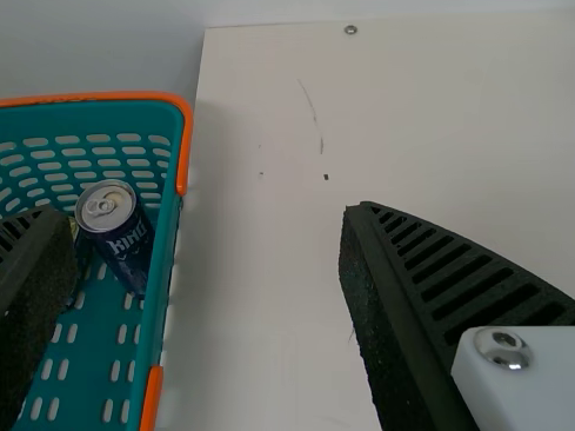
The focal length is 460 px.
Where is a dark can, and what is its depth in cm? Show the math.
Position in the image: (111, 217)
Edges: (100, 253), (147, 219)
Apparent size = sqrt((147 - 100)^2 + (253 - 219)^2) = 58 px
Physical size: about 5.1 cm
Distance = focal length * physical size / apparent size = 460 * 5.1 / 58 = 40.4 cm
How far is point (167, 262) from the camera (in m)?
0.340
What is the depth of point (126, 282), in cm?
47.0
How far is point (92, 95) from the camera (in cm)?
45.0
